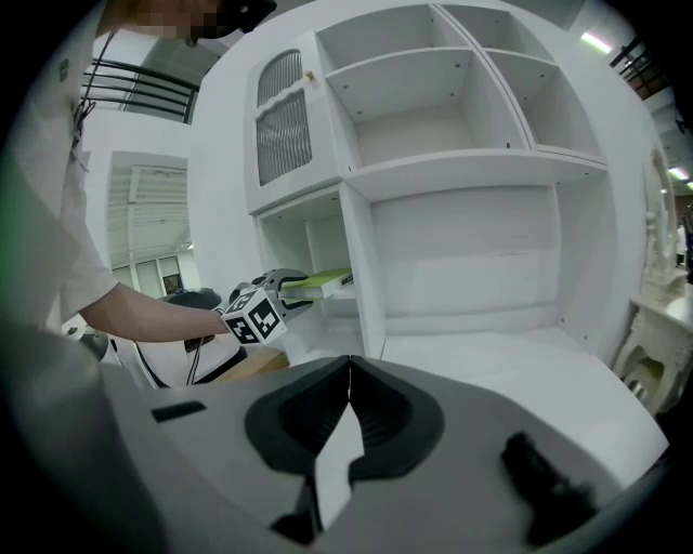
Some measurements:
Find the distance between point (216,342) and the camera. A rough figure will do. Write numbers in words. Six hundred ninety-nine millimetres.
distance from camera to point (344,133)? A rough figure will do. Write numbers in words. Three hundred fifty-six millimetres.
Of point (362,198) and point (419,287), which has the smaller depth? Point (362,198).
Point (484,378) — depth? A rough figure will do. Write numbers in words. Three hundred four millimetres.
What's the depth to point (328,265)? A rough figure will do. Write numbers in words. Six hundred thirty-four millimetres.
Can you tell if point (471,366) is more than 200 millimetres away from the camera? Yep.
